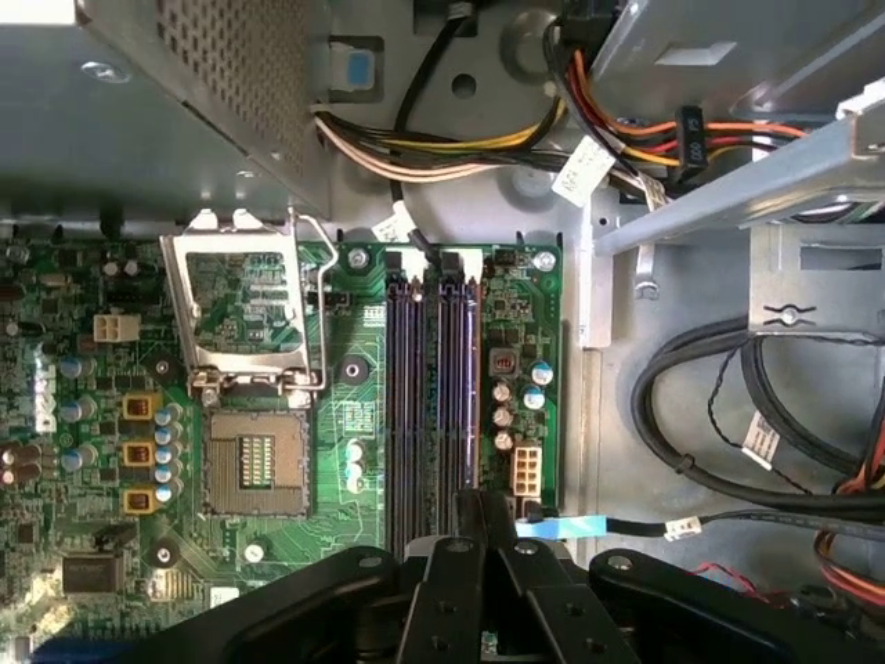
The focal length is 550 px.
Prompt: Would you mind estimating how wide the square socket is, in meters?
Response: 0.040 m

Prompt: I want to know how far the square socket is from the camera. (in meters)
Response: 0.215 m

